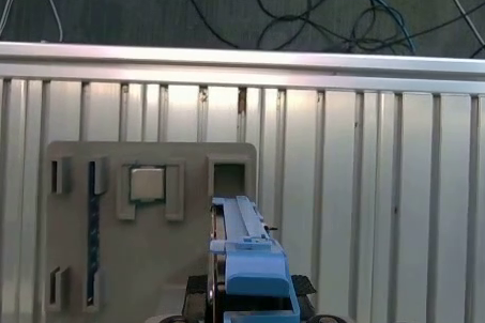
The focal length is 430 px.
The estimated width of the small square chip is 0.033 meters.
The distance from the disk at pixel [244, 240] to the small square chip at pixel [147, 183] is 0.273 meters.
